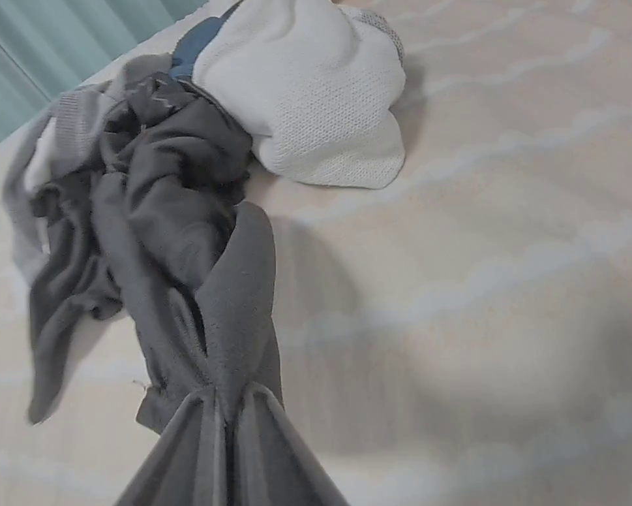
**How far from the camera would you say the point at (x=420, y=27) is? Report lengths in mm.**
308 mm

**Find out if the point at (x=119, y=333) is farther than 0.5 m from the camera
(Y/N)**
N

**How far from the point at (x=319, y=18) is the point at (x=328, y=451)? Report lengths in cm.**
25 cm

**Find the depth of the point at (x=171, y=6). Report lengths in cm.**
107 cm

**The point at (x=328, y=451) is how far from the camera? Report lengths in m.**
0.14 m

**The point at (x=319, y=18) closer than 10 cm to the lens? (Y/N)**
N

